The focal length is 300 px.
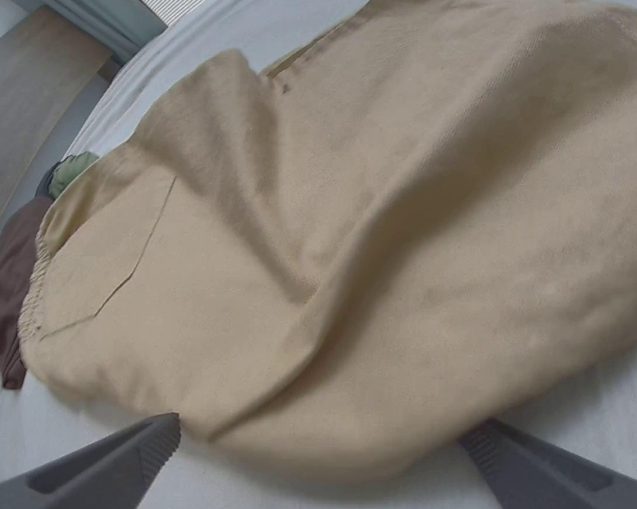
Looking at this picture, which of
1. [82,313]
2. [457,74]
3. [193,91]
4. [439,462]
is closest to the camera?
[439,462]

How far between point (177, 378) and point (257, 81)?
0.18 metres

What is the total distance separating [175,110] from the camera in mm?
184

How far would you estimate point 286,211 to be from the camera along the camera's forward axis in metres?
0.14

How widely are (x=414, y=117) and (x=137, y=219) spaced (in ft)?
0.58

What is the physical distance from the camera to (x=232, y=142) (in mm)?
157

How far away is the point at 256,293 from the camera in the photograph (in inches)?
4.77

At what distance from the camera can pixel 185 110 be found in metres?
0.18

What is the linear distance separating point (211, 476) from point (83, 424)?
0.15 metres

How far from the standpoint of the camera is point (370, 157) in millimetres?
129

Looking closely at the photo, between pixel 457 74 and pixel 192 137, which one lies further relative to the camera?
pixel 192 137

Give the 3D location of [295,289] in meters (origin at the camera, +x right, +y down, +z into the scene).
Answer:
(-0.009, 0.013, 0.115)

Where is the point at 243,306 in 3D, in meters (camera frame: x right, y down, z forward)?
(-0.030, 0.021, 0.118)

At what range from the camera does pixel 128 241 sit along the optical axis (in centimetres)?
17.2

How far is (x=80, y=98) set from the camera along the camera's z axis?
880mm

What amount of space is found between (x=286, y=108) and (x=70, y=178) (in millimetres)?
428

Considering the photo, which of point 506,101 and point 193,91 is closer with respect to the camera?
point 506,101

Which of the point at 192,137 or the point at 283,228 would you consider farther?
the point at 192,137

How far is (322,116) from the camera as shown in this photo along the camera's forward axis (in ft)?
0.54

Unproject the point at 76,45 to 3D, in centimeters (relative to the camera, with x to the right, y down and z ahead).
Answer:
(-96.0, -84.9, 86.1)

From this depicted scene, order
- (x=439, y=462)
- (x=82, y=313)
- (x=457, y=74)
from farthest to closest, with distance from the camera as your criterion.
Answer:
(x=82, y=313)
(x=457, y=74)
(x=439, y=462)

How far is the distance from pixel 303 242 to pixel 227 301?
4.0 cm

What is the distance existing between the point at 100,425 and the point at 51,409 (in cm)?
12.2
